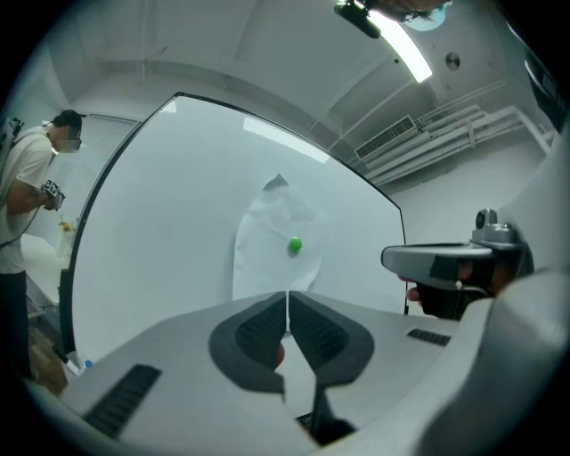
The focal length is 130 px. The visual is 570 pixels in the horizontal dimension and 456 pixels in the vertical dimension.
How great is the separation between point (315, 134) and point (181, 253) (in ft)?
7.711

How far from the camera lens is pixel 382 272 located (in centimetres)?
42.7

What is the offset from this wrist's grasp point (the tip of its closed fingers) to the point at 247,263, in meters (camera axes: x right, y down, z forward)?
(-0.079, 0.014, 0.127)

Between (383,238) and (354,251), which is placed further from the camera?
(383,238)

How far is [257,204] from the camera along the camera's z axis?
10.87 inches

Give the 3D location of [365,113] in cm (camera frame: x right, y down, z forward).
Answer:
(106.0, -150.3, 130.7)

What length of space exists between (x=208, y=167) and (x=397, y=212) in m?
0.892

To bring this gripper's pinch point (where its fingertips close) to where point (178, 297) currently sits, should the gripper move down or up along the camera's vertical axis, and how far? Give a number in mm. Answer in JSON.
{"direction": "down", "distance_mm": 63}

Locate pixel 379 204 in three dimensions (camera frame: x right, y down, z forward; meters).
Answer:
(0.431, -0.102, 0.537)

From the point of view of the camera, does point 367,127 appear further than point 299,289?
Yes

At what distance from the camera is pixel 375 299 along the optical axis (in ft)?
1.241

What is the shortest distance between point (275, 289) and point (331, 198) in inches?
11.64

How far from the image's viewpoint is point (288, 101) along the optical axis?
56.48 inches

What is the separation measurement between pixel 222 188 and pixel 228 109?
28.3cm

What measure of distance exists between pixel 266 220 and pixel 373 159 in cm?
204.9

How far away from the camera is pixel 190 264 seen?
0.637 ft

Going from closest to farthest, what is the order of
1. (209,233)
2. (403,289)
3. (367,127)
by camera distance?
(209,233), (403,289), (367,127)

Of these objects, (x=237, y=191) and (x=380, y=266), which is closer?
(x=237, y=191)

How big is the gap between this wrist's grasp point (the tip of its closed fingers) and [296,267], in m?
0.173

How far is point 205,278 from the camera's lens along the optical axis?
0.200 meters

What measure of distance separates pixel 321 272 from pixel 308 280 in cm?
4.4

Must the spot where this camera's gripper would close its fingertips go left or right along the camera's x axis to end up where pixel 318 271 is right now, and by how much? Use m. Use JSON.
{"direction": "right", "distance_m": 0.068}

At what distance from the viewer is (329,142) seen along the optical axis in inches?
77.09

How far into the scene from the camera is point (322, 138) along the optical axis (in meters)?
1.906

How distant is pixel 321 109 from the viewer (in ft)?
4.778

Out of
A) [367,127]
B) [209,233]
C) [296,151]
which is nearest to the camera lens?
[209,233]

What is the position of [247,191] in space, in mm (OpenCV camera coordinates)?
(-81, -74, 273)
